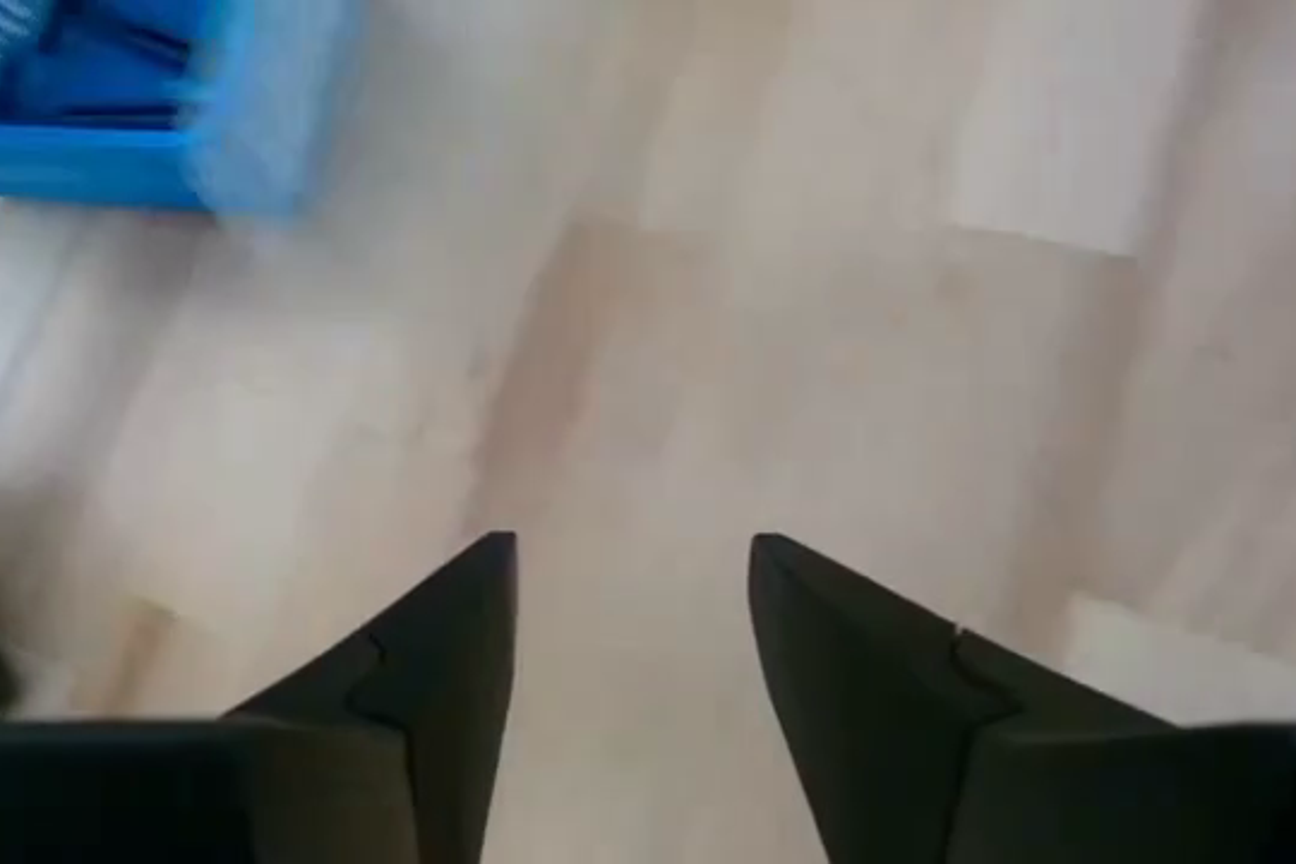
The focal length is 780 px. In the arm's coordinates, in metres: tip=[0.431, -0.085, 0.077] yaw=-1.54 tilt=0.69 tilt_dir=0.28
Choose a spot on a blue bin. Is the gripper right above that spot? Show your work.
Blue bin: pixel (234, 164)
Where the gripper would land: (680, 623)
Error right in the image: about -0.101 m
Error up in the image: about 0.109 m
Image right, in the arm's axes = (cos(yaw), sin(yaw)) = (cos(-1.54), sin(-1.54)) = (0.031, -1.000)
Image up, in the arm's axes = (-sin(yaw), cos(yaw)) = (1.000, 0.031)
Move = error right * image right + error up * image up = -0.101 * (0.031, -1.000) + 0.109 * (1.000, 0.031) = (0.106, 0.104) m
Target = tip + move = (0.431, -0.085) + (0.106, 0.104) = (0.537, 0.019) m
Length of the move = sqrt(0.106^2 + 0.104^2) = 0.148 m
Lined up (within 0.02 m)? 0.148 >= 0.02, so no
